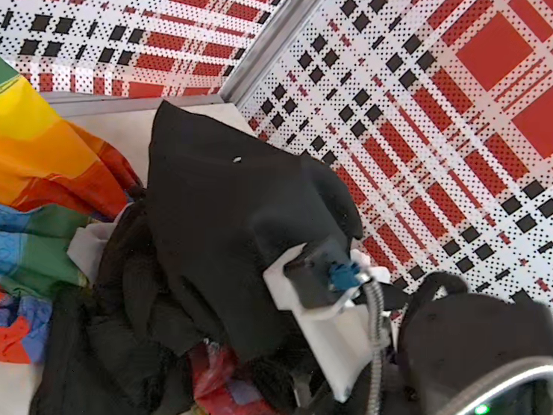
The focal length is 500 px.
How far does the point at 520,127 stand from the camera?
2.347 ft

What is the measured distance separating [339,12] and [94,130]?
0.423 meters

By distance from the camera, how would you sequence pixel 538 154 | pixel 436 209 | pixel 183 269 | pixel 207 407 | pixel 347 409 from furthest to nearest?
1. pixel 436 209
2. pixel 538 154
3. pixel 207 407
4. pixel 183 269
5. pixel 347 409

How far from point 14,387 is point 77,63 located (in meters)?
0.402

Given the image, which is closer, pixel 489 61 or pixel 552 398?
pixel 552 398

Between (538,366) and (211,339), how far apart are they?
0.231 m

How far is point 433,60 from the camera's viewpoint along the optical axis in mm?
753

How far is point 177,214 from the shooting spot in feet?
1.255

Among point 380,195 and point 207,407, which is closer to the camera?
point 207,407

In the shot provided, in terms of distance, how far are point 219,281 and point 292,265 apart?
0.257ft

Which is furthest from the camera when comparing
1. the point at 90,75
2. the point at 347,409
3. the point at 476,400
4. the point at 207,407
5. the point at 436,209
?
the point at 436,209

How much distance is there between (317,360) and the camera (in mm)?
339

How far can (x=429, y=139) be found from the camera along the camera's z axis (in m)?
0.775

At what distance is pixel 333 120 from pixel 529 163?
0.291 m

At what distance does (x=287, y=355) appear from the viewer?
35.9cm

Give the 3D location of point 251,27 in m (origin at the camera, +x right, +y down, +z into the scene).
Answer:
(-0.044, -0.264, 0.816)

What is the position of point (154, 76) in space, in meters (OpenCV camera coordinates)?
(-0.182, -0.179, 0.743)

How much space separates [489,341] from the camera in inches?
9.40

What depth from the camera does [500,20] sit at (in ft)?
2.312

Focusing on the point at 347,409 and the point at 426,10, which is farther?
the point at 426,10

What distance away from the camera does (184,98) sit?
0.820m

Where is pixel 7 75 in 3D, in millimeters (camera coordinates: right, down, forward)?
(-268, -122, 488)

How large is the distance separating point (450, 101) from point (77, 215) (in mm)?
544
